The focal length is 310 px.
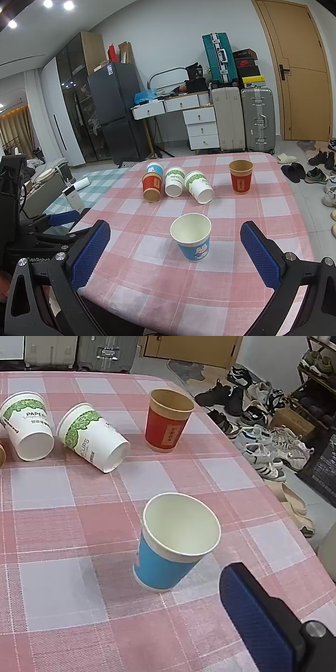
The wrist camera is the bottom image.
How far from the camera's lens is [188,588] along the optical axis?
1.085 ft

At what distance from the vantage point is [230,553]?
1.266 ft

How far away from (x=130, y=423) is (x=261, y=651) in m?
0.499

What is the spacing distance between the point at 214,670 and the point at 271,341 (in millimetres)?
2663

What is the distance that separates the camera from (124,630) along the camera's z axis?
27.3 cm

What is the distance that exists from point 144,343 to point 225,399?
86.9 centimetres

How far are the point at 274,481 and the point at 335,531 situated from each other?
1.347ft

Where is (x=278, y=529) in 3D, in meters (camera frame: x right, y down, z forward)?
(0.172, 0.041, 0.450)

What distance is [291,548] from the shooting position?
428 mm

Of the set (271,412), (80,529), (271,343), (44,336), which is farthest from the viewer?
(271,343)

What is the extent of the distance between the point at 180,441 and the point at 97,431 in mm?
194

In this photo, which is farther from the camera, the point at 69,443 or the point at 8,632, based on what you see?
the point at 69,443

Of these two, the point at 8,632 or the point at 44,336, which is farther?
the point at 44,336

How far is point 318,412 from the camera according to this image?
1.674 meters

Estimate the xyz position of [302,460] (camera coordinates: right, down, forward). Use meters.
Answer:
(0.755, -0.217, 1.558)

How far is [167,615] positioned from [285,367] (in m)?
2.454

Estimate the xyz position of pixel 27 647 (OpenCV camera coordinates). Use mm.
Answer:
(-115, 130, 228)

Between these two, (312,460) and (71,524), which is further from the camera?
(312,460)

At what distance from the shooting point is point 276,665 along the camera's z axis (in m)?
0.079

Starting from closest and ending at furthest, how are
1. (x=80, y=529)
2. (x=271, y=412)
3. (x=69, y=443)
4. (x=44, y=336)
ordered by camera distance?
(x=80, y=529) < (x=69, y=443) < (x=44, y=336) < (x=271, y=412)

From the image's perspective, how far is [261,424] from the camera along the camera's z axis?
67.47 inches

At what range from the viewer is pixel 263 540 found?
42.2 centimetres

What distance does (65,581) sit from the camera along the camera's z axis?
11.30 inches
